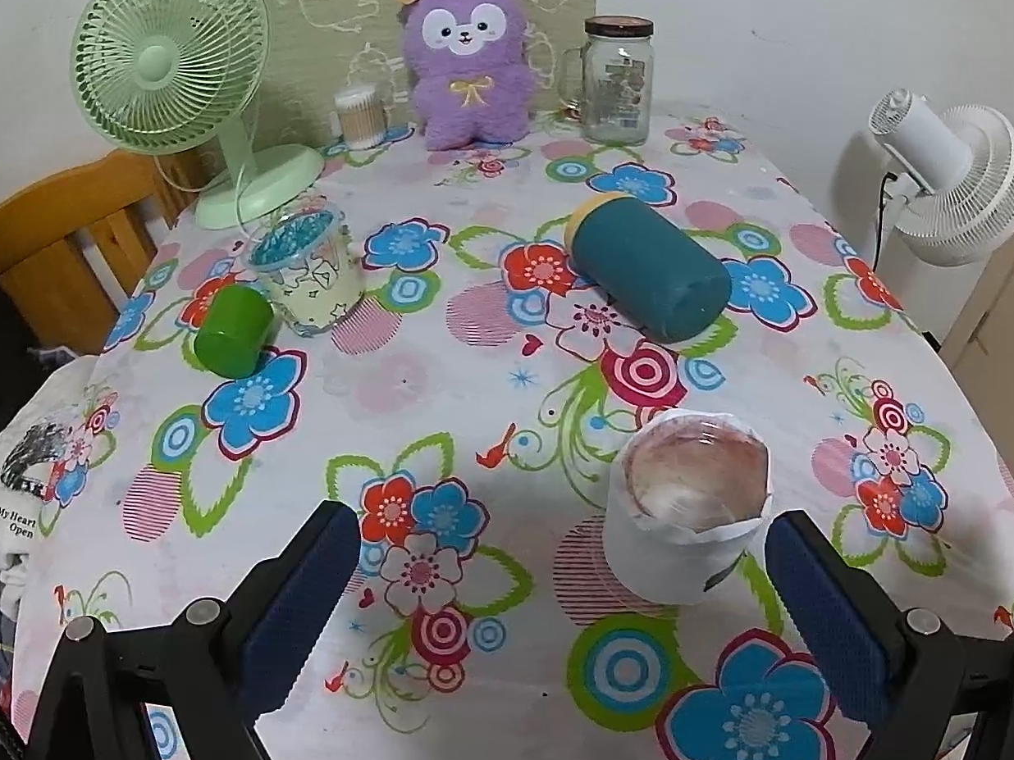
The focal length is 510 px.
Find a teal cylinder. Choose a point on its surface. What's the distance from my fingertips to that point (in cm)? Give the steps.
Where the fingertips would meet: at (557, 496), depth: about 13.1 cm
Teal cylinder: at (648, 269), depth: about 30.1 cm
Ahead = object depth - fingertip depth = 30.1 - 13.1 = 17.0 cm
Right of the fingertips: about 5.5 cm
Down from the fingertips: about -9.3 cm
Distance = sqrt(ahead^2 + right^2 + down^2) = sqrt(17.0^2 + 5.5^2 + (-9.3)^2) = 20.1 cm
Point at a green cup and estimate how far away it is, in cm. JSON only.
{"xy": [231, 332], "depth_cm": 28.4}
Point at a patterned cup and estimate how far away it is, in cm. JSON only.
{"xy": [311, 273], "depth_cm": 29.9}
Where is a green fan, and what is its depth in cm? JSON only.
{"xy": [171, 76], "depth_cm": 29.3}
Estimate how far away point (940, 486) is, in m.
0.238
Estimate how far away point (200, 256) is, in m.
0.423
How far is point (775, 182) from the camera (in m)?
0.474
